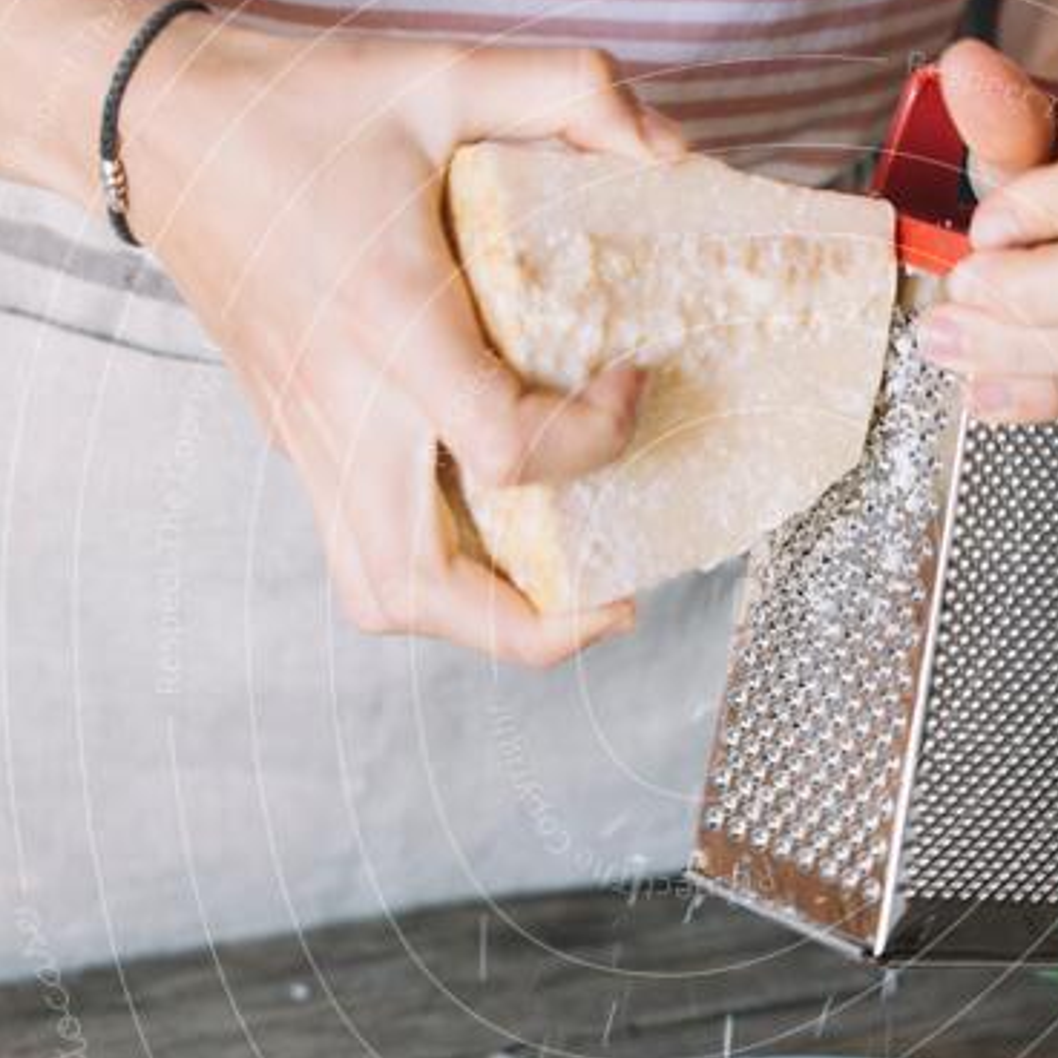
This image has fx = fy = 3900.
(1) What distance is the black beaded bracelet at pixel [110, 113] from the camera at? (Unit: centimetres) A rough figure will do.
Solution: 98 centimetres.
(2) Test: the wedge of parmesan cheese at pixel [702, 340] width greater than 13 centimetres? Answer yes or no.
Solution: No.
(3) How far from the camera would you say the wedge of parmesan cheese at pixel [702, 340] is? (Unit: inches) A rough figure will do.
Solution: 36 inches.
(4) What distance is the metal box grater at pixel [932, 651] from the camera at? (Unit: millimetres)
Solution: 971 millimetres.
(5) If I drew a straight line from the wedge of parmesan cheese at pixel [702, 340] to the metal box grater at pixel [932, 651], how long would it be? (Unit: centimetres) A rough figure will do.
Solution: 11 centimetres.
